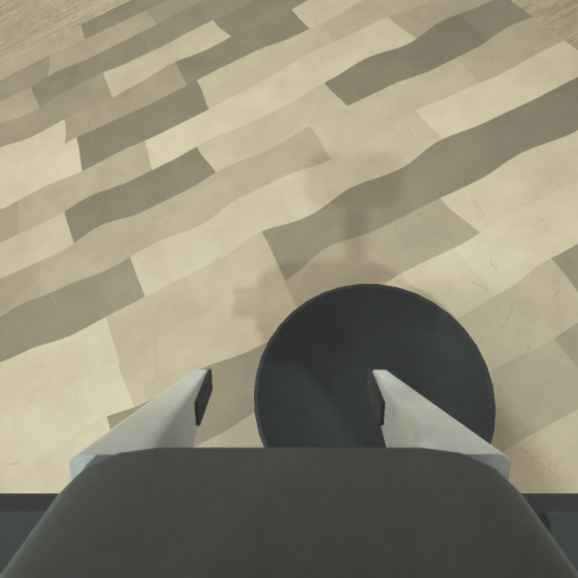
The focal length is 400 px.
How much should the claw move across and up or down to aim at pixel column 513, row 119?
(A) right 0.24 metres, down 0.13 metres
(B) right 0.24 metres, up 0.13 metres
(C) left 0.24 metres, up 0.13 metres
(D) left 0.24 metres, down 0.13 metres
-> (B) right 0.24 metres, up 0.13 metres
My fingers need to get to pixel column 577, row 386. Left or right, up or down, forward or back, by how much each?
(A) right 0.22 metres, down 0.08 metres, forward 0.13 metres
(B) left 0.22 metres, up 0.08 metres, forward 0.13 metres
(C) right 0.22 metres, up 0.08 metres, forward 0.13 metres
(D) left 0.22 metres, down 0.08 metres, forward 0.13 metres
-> (A) right 0.22 metres, down 0.08 metres, forward 0.13 metres
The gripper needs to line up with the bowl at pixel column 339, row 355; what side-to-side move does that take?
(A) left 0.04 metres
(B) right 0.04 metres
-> (B) right 0.04 metres
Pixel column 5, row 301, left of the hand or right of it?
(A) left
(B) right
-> (A) left
